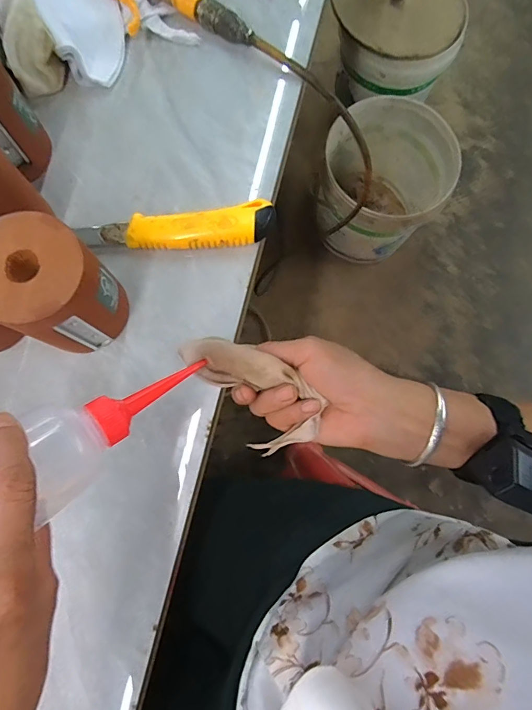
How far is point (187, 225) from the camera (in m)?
0.361
